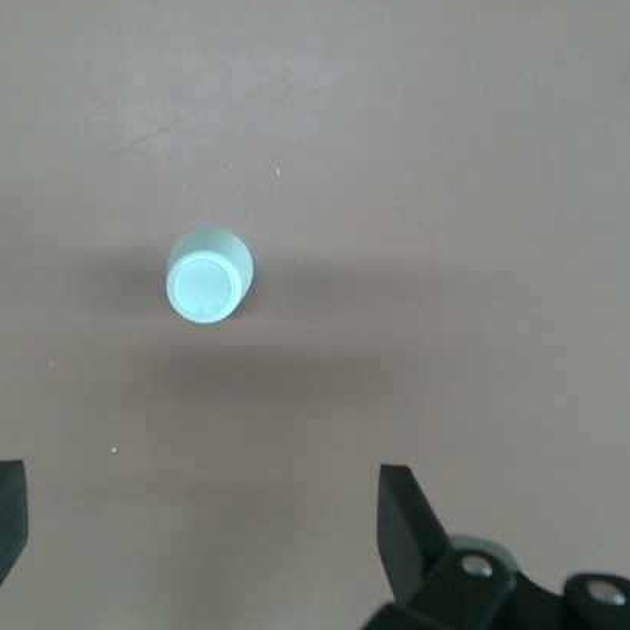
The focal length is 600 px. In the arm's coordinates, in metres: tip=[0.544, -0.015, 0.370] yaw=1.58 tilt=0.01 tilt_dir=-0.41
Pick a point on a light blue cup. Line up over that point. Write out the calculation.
Light blue cup: pixel (211, 270)
Going straight down, the gripper lands at: (232, 291)
Error right in the image: about -0.016 m
Error up in the image: about 0.016 m
Image right, in the arm's axes = (cos(yaw), sin(yaw)) = (cos(1.58), sin(1.58)) = (-0.009, 1.000)
Image up, in the arm's axes = (-sin(yaw), cos(yaw)) = (-1.000, -0.009)
Move = error right * image right + error up * image up = -0.016 * (-0.009, 1.000) + 0.016 * (-1.000, -0.009) = (-0.016, -0.016) m
Goal = tip + move = (0.544, -0.015) + (-0.016, -0.016) = (0.528, -0.031) m
Length of the move = sqrt((-0.016)^2 + (-0.016)^2) = 0.023 m
Lined up to begin with (within 0.02 m)? 0.023 >= 0.02, so no
